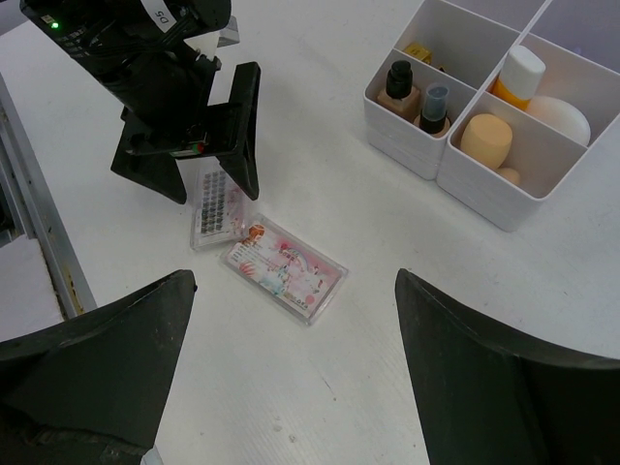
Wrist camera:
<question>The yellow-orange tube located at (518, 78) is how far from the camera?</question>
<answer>295 millimeters</answer>
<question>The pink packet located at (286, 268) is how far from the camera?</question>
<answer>366 millimeters</answer>
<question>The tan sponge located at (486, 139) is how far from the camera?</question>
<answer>312 millimeters</answer>
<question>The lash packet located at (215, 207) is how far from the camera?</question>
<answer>414 millimeters</answer>
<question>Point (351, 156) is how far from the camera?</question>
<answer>422 millimeters</answer>
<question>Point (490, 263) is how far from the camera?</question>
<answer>352 millimeters</answer>
